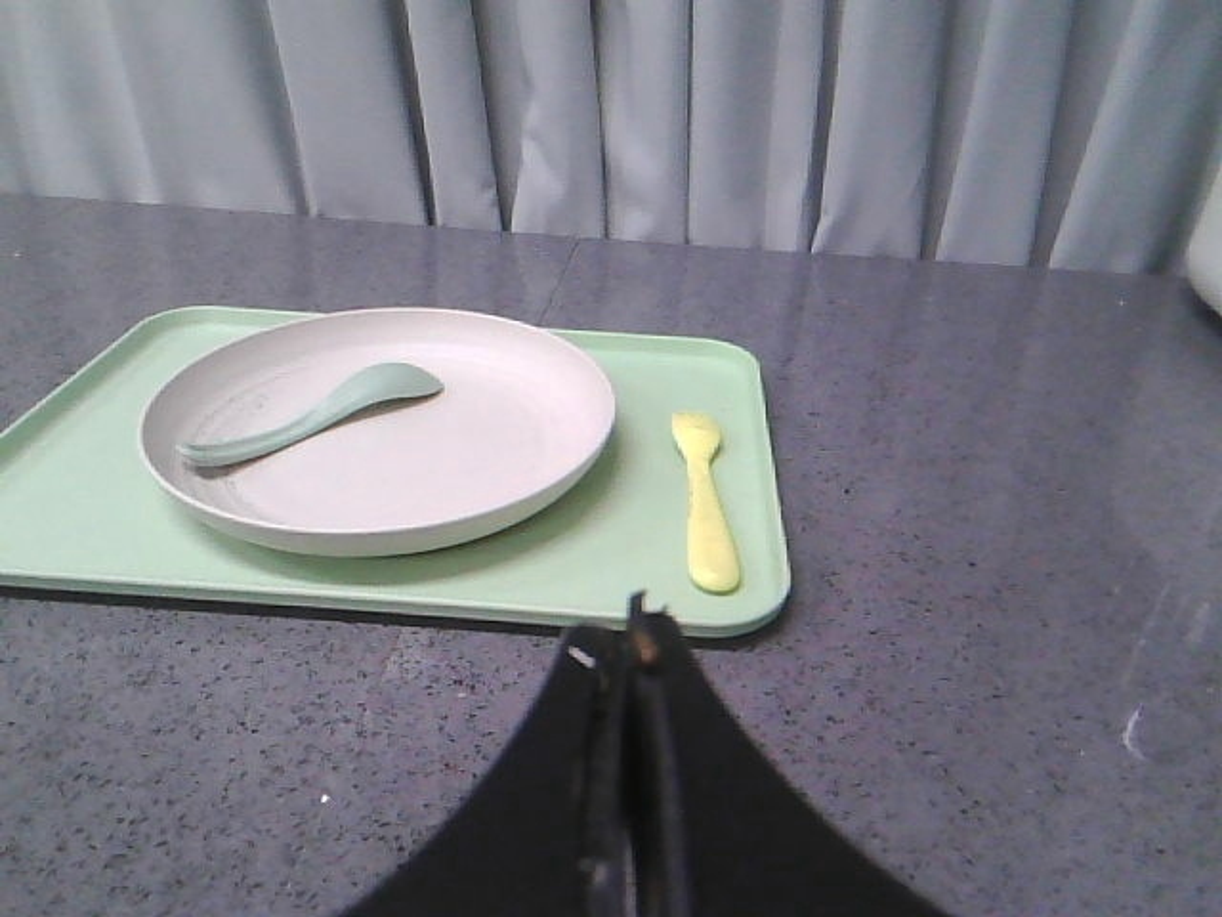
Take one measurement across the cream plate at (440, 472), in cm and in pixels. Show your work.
Actual size ≈ 21.7 cm
Opposite edges: (140, 431), (608, 431)
Size in the image = 608 − 140 = 468 px
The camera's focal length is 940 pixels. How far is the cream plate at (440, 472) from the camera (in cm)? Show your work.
Depth = focal length × actual size / size in the image = 940 × 21.7 / 468 = 43.6 cm
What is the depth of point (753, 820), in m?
0.072
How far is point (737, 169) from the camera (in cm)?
77.3
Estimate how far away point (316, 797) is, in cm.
30.5
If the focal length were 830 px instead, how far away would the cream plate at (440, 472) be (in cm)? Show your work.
Depth = focal length × actual size / size in the image = 830 × 21.7 / 468 = 38.5 cm
